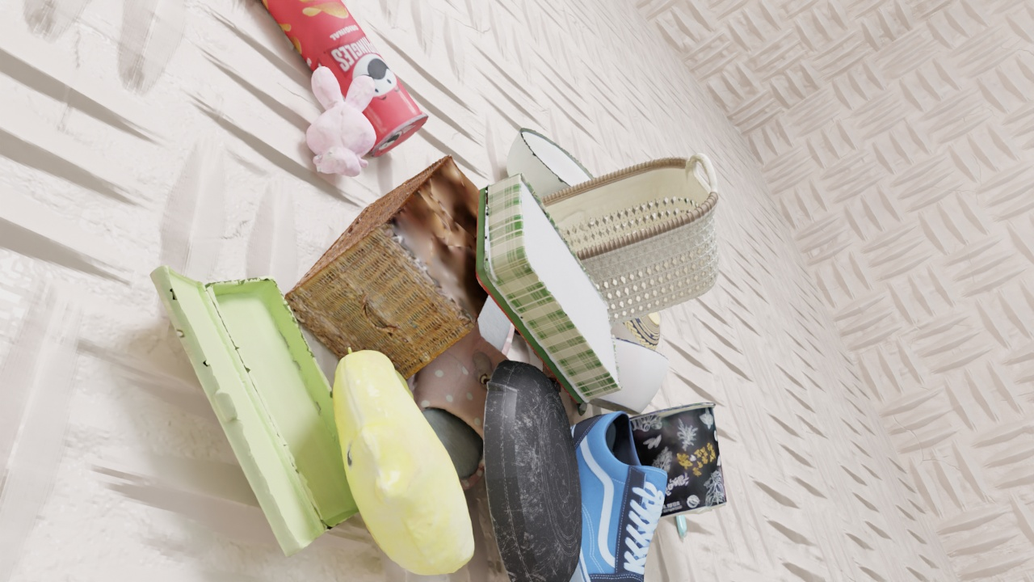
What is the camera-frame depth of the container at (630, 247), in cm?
88.2
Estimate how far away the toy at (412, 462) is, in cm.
50.5
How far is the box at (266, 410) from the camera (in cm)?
48.5
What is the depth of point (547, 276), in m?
0.632
